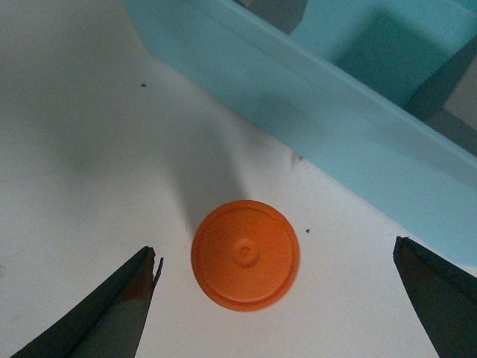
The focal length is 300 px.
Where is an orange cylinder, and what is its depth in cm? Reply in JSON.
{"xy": [245, 254], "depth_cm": 12.4}
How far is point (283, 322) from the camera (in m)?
0.19
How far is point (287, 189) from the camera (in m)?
0.22
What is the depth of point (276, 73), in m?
0.15
